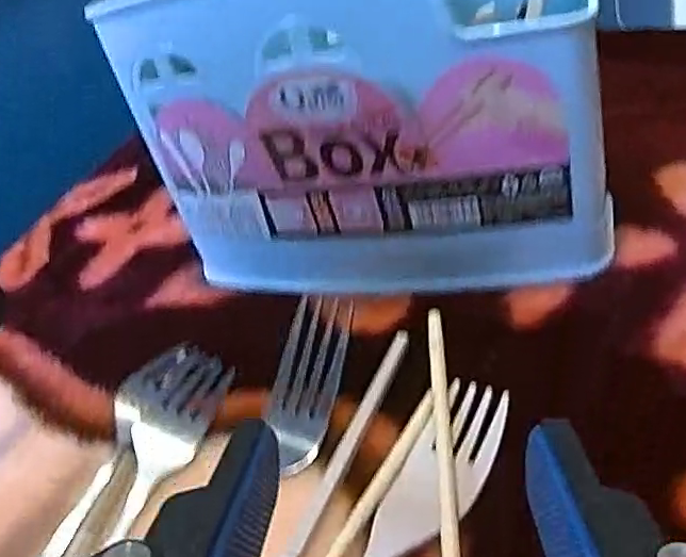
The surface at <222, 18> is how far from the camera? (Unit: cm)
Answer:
21.2
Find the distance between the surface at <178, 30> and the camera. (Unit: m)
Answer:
0.222
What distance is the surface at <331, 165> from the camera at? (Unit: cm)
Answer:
23.9
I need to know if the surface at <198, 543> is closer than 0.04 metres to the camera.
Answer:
No.
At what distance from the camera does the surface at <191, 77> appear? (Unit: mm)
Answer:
233
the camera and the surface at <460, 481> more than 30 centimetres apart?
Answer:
No.
